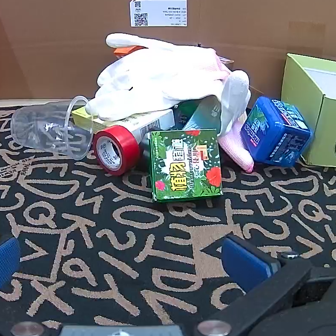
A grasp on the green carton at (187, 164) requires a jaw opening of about 6.0 centimeters.
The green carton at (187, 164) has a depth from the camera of 25.2 centimeters.
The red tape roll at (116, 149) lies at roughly 28.9 centimeters from the camera.
